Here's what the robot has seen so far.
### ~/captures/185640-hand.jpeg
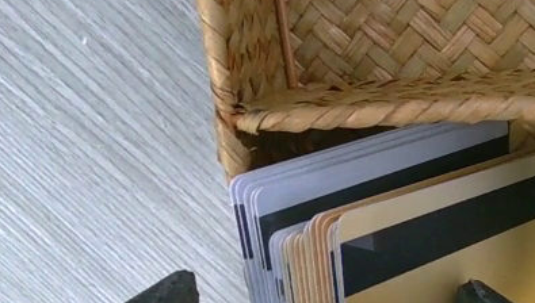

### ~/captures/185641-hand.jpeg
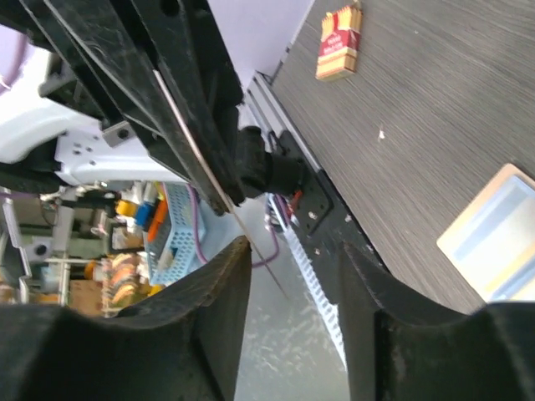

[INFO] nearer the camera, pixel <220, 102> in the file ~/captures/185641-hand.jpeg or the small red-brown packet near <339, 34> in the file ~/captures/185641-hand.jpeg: pixel <220, 102> in the file ~/captures/185641-hand.jpeg
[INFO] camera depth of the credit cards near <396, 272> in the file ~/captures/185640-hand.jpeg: 132 millimeters
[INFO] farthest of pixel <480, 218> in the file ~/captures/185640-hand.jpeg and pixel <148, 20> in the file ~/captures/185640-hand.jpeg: pixel <148, 20> in the file ~/captures/185640-hand.jpeg
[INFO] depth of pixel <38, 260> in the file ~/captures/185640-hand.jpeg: 225 millimeters
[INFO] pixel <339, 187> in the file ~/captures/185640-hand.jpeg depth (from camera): 133 millimeters
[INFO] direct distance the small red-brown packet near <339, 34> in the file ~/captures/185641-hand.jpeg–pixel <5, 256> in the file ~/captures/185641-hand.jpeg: 654 millimeters
